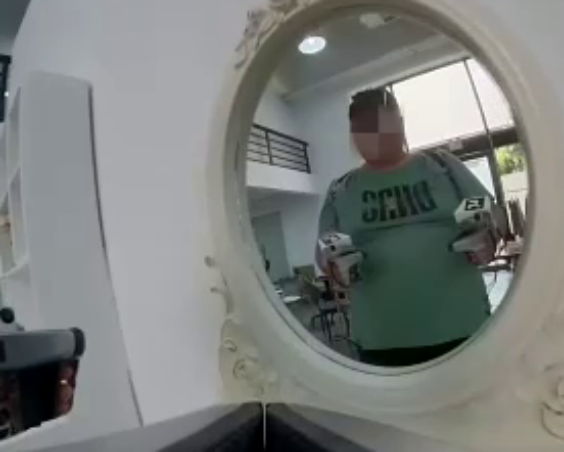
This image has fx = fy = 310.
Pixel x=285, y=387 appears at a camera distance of 52.2 centimeters.
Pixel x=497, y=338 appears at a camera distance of 31.8 centimeters.
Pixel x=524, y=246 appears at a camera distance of 32.2 centimeters.
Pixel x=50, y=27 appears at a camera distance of 150.2 centimeters.
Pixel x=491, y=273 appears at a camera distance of 36.0 centimeters.
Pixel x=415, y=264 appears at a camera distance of 42.8 centimeters.
